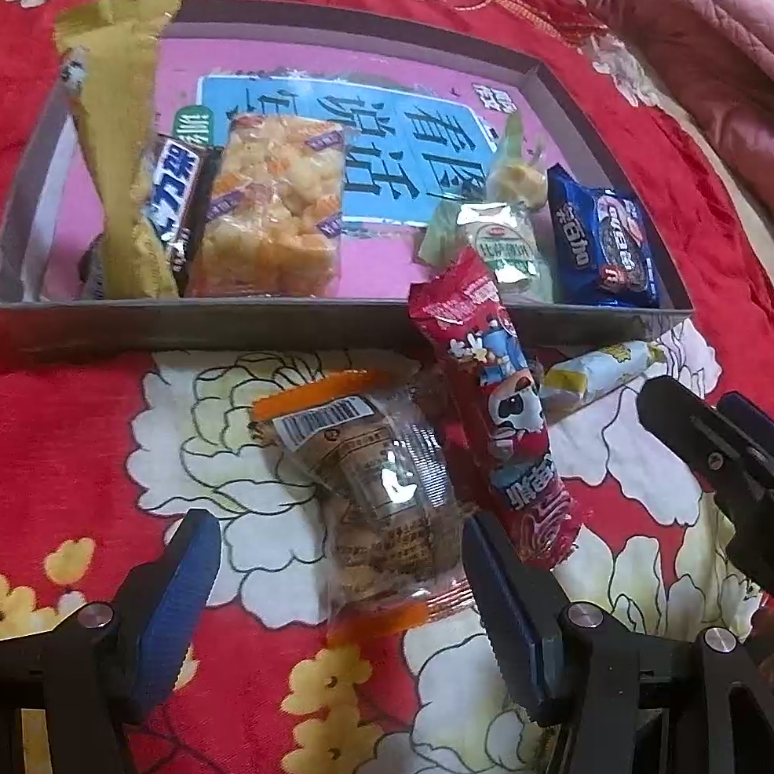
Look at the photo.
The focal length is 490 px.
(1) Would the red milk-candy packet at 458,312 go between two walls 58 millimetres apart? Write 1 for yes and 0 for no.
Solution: 1
